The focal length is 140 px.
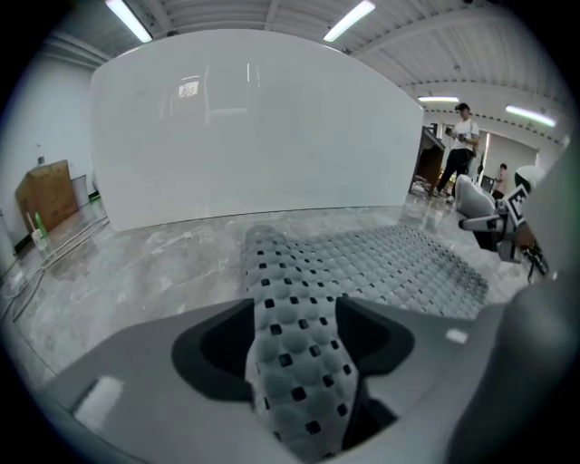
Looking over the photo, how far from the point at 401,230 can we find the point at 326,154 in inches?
13.52

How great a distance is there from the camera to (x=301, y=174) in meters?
0.404

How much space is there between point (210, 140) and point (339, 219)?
16.60 inches

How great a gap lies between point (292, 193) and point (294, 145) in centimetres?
14.6

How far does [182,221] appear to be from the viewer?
13.60 inches

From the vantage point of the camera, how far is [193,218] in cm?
35.9

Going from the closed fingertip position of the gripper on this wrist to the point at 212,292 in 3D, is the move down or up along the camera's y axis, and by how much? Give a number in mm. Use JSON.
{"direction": "down", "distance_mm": 36}

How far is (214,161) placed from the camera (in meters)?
0.306

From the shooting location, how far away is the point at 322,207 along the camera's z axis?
498 millimetres

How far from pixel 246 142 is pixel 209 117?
11.5cm

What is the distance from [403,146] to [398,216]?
1.097 feet

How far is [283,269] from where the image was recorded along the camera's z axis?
217 millimetres

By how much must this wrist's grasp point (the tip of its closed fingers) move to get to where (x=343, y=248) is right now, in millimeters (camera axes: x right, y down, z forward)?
(96, -15, 168)

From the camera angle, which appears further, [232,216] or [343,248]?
[232,216]

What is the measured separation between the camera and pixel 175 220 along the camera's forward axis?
33.9 centimetres

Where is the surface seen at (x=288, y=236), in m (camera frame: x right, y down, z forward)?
(-0.011, 0.012, 0.310)

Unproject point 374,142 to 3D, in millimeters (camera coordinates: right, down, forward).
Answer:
(306, -334, 418)

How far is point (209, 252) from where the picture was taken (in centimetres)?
24.5

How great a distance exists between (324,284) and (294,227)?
0.602ft

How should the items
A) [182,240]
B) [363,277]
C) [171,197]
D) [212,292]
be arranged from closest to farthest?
[212,292], [363,277], [182,240], [171,197]

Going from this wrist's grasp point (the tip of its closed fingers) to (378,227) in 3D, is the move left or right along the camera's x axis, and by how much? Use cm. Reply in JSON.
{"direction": "right", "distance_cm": 25.7}

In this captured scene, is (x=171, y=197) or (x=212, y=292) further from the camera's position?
(x=171, y=197)

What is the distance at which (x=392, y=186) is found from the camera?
562mm

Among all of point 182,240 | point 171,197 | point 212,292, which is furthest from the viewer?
point 171,197

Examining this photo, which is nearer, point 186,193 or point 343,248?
point 343,248

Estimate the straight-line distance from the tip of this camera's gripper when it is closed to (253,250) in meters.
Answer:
0.167

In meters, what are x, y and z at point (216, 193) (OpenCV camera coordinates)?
(-0.220, -0.106, 0.350)
